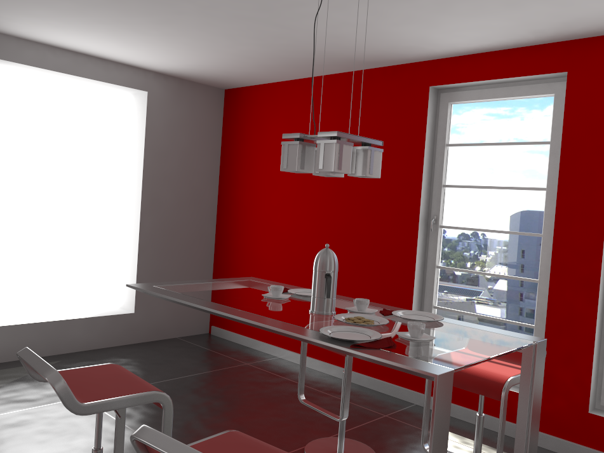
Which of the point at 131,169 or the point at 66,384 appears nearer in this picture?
the point at 66,384

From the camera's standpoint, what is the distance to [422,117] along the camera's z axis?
14.0ft

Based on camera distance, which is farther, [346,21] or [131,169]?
[131,169]

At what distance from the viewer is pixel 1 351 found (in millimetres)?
4571

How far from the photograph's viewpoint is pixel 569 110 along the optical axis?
11.6 ft

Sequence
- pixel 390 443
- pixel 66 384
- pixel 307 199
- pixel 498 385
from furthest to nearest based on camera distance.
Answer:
pixel 307 199 → pixel 390 443 → pixel 498 385 → pixel 66 384

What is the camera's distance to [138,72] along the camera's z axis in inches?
206

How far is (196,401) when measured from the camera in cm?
400

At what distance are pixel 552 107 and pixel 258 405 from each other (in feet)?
9.41

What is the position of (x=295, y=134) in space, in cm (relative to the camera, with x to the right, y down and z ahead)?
(-3, -38, 230)

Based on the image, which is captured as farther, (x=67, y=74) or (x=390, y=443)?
(x=67, y=74)

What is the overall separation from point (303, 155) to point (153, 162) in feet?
11.3

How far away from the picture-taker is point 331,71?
4830 mm

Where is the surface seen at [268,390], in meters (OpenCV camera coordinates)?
(-0.26, 1.26, 4.34)

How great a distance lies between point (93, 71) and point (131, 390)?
12.2ft

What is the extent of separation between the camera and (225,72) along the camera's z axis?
5152mm

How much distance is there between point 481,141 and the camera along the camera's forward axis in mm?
4077

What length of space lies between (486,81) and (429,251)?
1313mm

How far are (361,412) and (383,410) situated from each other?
0.18 metres

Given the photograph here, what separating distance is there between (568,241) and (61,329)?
4.08 meters

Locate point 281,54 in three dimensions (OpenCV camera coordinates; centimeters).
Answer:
(-16, -134, 439)

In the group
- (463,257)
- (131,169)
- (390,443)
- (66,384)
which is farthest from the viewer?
(131,169)

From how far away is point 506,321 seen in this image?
3.91m
